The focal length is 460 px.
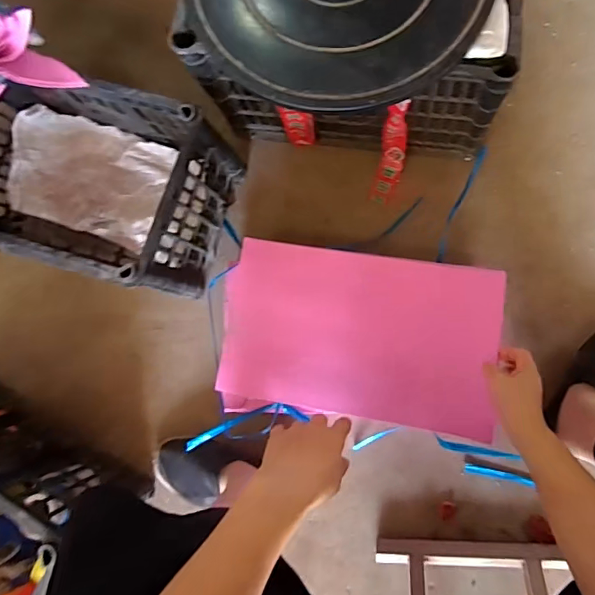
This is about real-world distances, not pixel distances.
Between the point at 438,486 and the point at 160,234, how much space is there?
1.867 ft

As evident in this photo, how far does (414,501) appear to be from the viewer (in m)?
0.731

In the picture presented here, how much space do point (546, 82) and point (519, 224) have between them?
0.892ft

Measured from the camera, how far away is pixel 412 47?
50.1 centimetres

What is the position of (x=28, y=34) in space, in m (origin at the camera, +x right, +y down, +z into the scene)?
(-0.295, -0.296, 0.527)

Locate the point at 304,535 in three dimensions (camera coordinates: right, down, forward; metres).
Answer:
(0.019, 0.378, 0.780)

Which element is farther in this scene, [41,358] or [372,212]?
[41,358]

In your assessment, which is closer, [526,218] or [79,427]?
[526,218]

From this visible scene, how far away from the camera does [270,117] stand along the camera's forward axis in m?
0.779

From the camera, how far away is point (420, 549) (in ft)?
2.309

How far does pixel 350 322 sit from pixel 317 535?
351 mm

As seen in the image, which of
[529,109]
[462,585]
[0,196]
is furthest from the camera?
[0,196]

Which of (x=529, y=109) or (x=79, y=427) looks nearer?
(x=529, y=109)

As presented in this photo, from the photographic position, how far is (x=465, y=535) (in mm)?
697

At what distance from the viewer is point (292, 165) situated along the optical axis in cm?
79.4

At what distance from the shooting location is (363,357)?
702 mm

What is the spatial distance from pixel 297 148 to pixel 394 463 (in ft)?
1.822

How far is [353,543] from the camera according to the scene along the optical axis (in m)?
0.767

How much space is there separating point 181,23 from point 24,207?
0.469 meters

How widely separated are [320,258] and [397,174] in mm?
220

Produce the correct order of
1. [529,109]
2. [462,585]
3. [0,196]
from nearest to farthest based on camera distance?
[462,585] → [529,109] → [0,196]

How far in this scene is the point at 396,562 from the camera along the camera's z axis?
71.1cm

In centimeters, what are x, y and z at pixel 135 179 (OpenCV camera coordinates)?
(-27.9, -21.5, 83.7)
